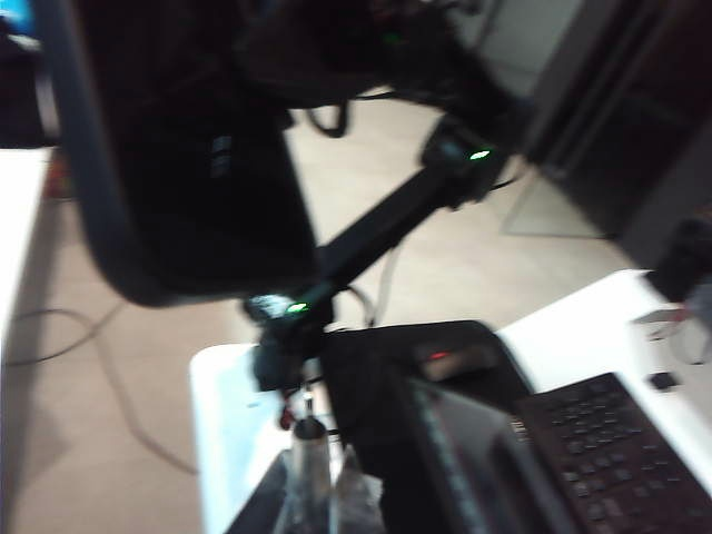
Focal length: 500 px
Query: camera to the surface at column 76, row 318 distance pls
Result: Looking through the camera, the surface at column 76, row 318 is about 1.451 metres away.
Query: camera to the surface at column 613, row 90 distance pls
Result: Looking through the camera, the surface at column 613, row 90 is about 2.860 metres away.
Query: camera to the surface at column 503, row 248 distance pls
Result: Looking through the camera, the surface at column 503, row 248 is about 2.511 metres away.
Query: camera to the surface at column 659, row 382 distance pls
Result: Looking through the camera, the surface at column 659, row 382 is about 0.650 metres away.
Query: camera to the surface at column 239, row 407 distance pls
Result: Looking through the camera, the surface at column 239, row 407 is about 0.502 metres away.
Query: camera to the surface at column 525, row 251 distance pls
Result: Looking through the camera, the surface at column 525, row 251 is about 2.562 metres away.
